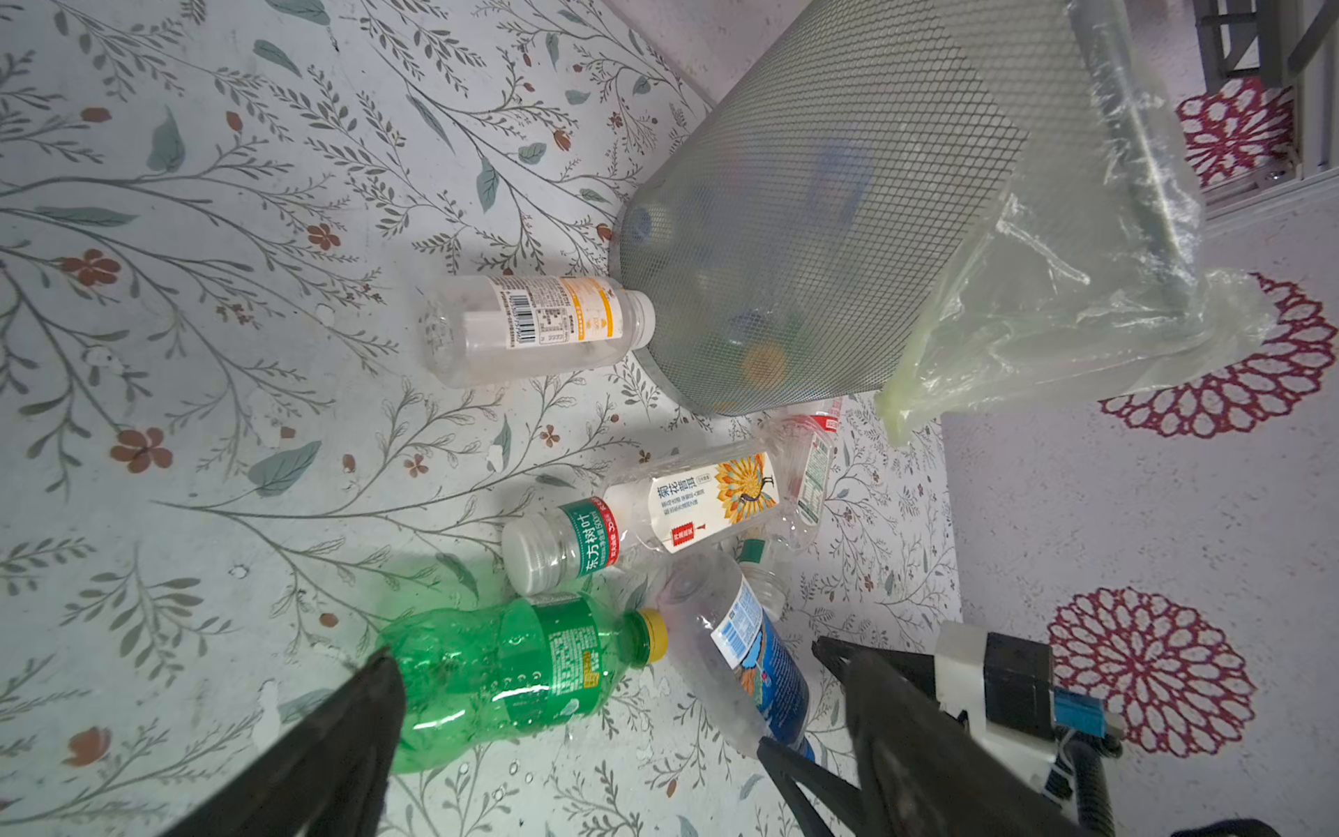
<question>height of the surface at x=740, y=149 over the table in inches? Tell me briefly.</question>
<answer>Its height is 5 in.</answer>
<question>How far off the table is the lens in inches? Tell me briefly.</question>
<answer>The camera is at 11 in.</answer>
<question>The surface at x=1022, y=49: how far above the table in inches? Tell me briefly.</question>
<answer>Its height is 10 in.</answer>
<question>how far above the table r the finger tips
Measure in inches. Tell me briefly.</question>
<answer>The drop is 8 in.</answer>
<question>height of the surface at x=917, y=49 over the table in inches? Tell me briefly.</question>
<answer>It's 9 in up.</answer>
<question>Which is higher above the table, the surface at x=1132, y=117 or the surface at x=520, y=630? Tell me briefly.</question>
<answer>It's the surface at x=1132, y=117.</answer>
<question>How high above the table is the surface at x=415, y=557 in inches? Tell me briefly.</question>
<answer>Its height is 0 in.</answer>
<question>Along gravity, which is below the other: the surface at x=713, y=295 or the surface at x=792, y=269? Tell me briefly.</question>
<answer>It's the surface at x=713, y=295.</answer>
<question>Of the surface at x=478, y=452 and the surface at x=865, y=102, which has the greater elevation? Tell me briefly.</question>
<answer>It's the surface at x=865, y=102.</answer>
